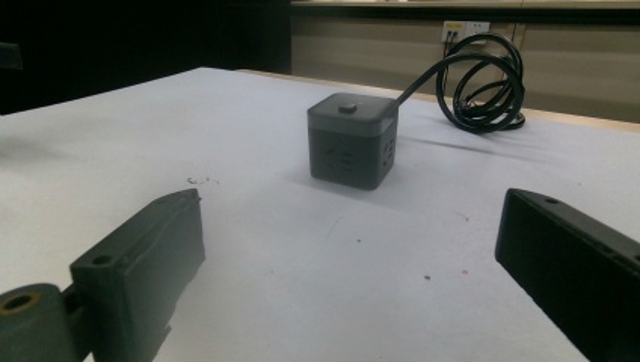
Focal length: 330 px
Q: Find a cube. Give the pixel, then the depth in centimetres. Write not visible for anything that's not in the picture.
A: x=352, y=141, 23.8 centimetres
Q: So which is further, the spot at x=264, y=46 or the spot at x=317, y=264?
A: The spot at x=264, y=46
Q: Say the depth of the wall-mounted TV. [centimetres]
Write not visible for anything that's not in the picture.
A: not visible
